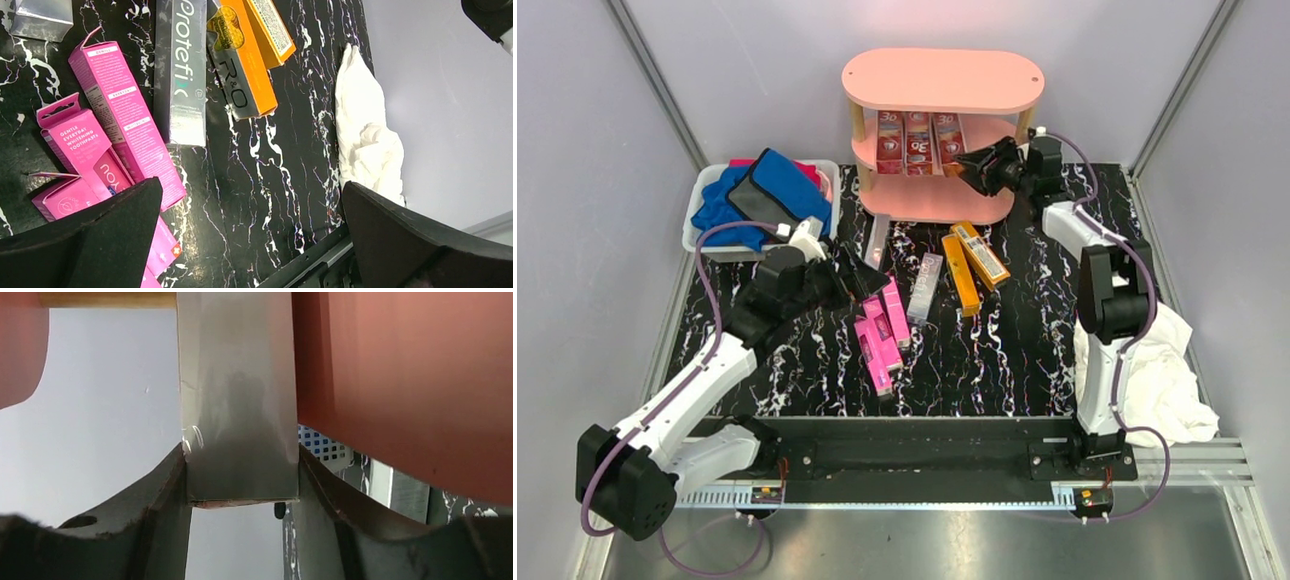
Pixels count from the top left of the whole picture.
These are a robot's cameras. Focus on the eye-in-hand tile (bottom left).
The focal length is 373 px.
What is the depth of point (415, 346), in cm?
8.7
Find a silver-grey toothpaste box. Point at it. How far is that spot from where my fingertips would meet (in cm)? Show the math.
Where the fingertips would meet: at (244, 449), depth ≈ 14.9 cm
Silver-grey toothpaste box: at (236, 359), depth ≈ 12.2 cm
Forward = object depth - fingertip depth = 12.2 - 14.9 = -2.7 cm
Right of the fingertips ≈ -0.2 cm
Down from the fingertips ≈ -3.3 cm
Total distance = sqrt(forward^2 + right^2 + down^2) = sqrt((-2.7)^2 + (-0.2)^2 + (-3.3)^2) = 4.3 cm
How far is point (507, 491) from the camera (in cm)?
6.4
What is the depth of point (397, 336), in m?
0.093
